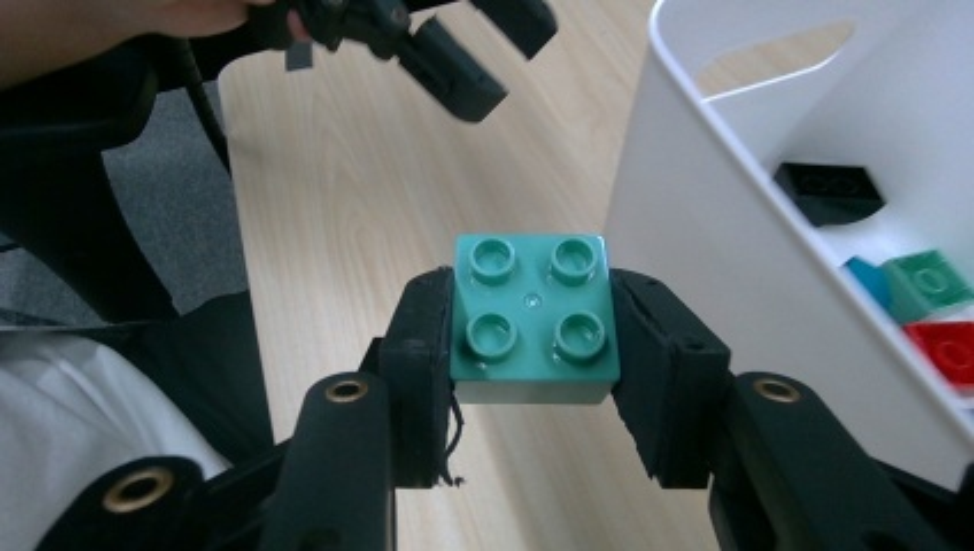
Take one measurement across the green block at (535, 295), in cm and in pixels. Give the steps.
Real size ≈ 3.5 cm
Edges: (535, 235), (535, 402)
Size in the image = 402 − 235 = 167 px
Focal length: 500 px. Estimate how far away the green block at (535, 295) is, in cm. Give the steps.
Depth = focal length × real size / size in the image = 500 × 3.5 / 167 = 10.5 cm
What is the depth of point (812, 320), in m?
0.129
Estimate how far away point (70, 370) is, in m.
0.285
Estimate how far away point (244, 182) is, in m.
0.332
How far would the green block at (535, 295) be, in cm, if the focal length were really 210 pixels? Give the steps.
Depth = focal length × real size / size in the image = 210 × 3.5 / 167 = 4.4 cm
